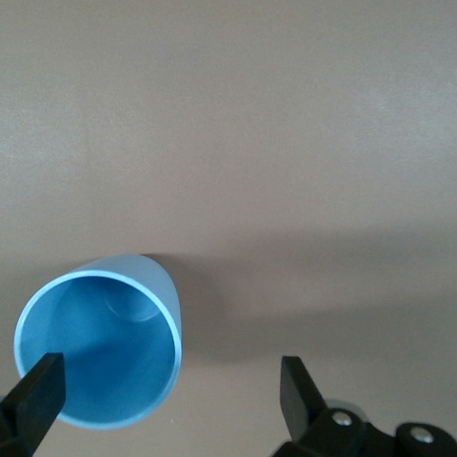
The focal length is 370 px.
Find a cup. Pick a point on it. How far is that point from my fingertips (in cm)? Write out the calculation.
Where the fingertips would meet: at (176, 364), depth: about 16.4 cm
Cup: at (109, 314), depth: about 27.1 cm
Forward = object depth - fingertip depth = 27.1 - 16.4 = 10.7 cm
Right of the fingertips: about -5.6 cm
Down from the fingertips: about 0.3 cm
Straight-line distance = sqrt(forward^2 + right^2 + down^2) = sqrt(10.7^2 + (-5.6)^2 + 0.3^2) = 12.1 cm
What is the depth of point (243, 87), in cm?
25.7
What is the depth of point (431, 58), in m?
0.254
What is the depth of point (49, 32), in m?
0.254
